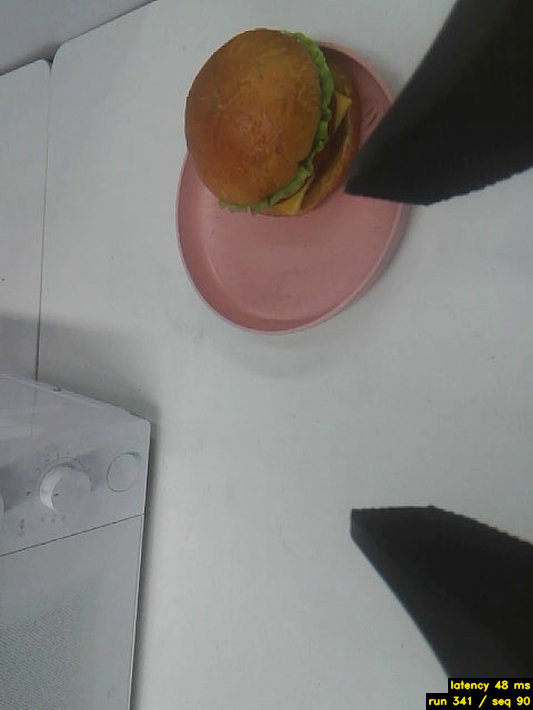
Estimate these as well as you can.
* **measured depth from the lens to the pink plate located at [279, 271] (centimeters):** 43.8
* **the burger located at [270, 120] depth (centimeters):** 33.9
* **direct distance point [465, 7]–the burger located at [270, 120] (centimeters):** 28.1
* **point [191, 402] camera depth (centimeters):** 51.4
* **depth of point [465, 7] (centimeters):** 7.5
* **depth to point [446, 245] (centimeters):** 35.6
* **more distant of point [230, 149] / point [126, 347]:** point [126, 347]
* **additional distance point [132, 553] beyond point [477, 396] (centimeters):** 18.6
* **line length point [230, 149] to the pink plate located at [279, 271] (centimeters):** 11.3
